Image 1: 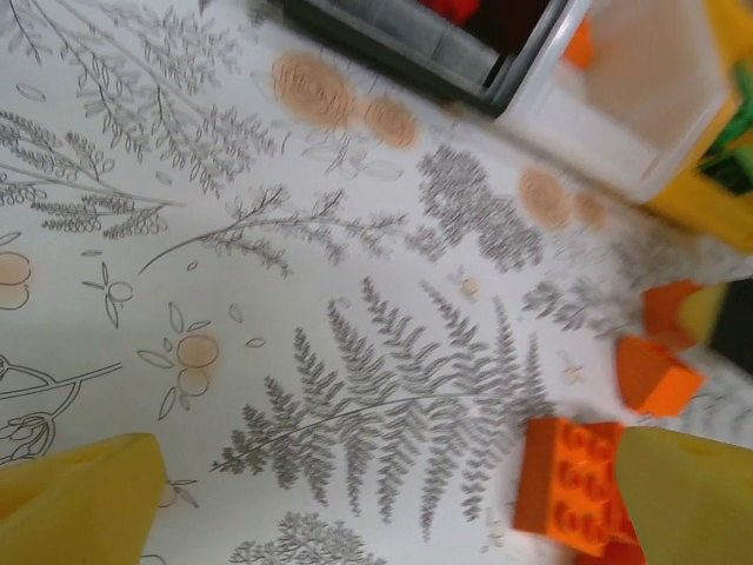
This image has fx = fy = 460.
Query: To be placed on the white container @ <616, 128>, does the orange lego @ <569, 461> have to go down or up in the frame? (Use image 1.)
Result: up
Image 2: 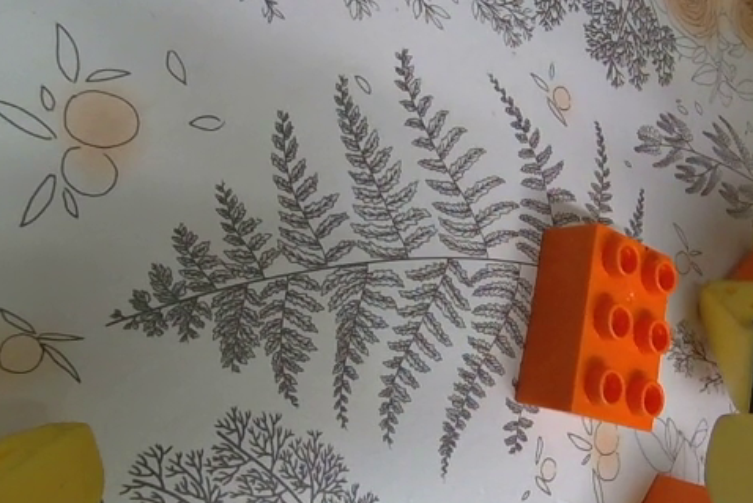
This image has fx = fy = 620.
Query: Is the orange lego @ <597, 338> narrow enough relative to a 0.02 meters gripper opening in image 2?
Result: no
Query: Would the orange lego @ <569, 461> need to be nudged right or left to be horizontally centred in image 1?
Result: left
